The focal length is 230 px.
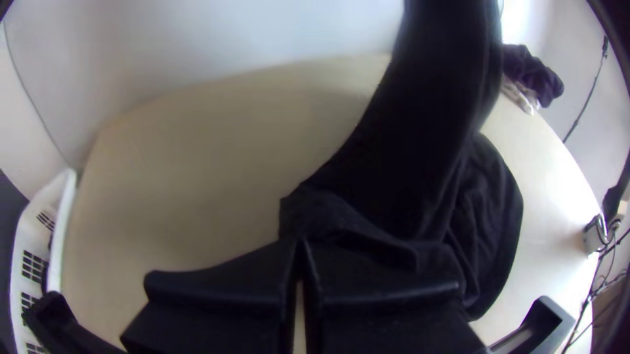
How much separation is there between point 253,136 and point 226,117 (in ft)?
0.243

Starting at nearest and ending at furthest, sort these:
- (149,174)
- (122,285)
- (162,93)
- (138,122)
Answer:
(122,285) < (149,174) < (138,122) < (162,93)

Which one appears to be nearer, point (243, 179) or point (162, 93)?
point (243, 179)

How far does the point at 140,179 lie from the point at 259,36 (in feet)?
1.460

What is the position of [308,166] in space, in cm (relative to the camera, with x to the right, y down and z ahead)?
(1.2, -1.9, 27.6)

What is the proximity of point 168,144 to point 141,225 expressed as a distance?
0.143 m

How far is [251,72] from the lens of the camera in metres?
0.442

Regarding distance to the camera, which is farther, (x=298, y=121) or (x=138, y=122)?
(x=138, y=122)

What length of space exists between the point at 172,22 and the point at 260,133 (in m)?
0.401

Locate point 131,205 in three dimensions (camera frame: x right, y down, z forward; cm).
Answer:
(-23.1, 3.3, 24.8)

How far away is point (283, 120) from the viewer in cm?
33.2

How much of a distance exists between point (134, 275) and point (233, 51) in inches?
21.22

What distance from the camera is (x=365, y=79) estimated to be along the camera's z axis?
40.6 cm

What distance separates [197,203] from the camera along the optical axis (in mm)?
249

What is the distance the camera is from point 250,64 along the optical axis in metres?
0.542

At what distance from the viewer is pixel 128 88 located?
45.2cm

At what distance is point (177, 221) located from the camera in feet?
0.769

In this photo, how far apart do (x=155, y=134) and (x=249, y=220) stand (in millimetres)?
255

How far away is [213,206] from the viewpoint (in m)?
0.246

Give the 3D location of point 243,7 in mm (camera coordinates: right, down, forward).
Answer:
(-132, -417, 412)

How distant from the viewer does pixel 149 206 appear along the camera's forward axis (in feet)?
0.810

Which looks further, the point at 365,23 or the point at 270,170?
the point at 365,23

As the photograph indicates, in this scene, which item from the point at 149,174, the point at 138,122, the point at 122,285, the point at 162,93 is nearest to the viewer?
the point at 122,285
